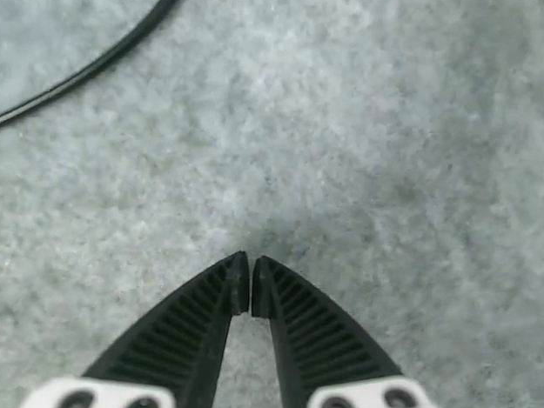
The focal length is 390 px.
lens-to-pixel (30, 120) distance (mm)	112
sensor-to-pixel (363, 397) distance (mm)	73
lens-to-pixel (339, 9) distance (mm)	114
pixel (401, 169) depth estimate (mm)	124
